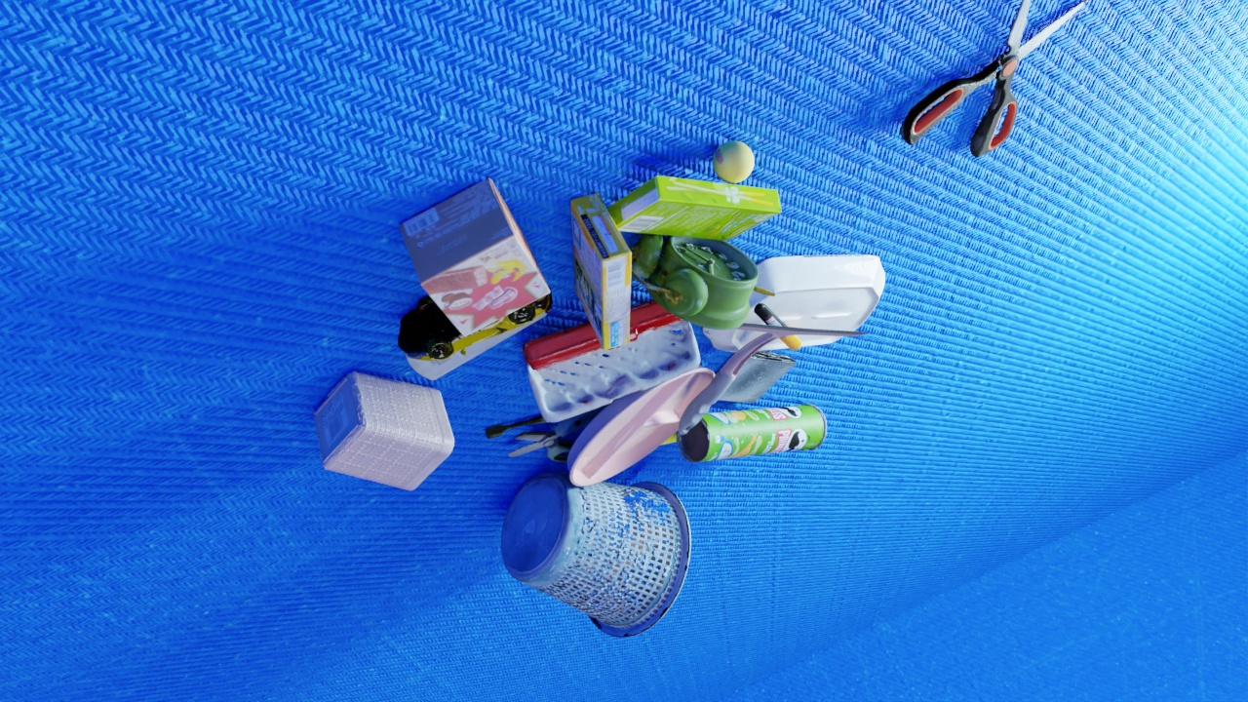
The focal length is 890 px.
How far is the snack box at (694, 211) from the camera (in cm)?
88.8
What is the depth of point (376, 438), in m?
0.90
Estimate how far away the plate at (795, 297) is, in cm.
113.5
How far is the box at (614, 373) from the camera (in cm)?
99.7
